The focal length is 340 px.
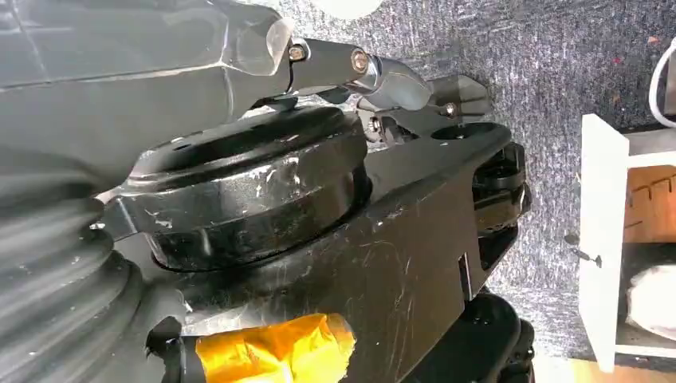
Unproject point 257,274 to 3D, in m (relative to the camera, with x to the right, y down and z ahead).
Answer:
(-0.024, 0.022, 0.093)

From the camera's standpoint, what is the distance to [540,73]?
0.321 meters

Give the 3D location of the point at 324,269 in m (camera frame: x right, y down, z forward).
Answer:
(-0.006, 0.022, 0.099)

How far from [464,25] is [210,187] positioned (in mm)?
327

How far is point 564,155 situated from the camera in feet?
1.121

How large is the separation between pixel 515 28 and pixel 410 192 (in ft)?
0.924

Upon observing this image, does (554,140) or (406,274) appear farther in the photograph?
(554,140)

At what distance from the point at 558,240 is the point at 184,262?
401mm

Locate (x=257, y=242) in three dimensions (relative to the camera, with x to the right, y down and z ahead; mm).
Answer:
(-24, 14, 95)

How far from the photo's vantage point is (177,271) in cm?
10.1

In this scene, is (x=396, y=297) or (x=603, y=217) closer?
(x=396, y=297)

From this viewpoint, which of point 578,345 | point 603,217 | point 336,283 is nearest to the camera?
point 336,283

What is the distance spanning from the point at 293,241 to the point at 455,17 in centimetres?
31.9

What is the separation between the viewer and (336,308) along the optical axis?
4.05 inches

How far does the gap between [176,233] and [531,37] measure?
1.132ft

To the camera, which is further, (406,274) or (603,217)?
(603,217)

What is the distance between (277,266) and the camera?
0.094 meters

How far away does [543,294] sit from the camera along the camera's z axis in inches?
16.20

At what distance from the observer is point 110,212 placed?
3.72 inches

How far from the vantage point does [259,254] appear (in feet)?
0.315

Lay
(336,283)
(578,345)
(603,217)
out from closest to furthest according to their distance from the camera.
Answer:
(336,283) < (603,217) < (578,345)

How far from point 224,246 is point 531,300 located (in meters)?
0.438

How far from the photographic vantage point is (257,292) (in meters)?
0.093
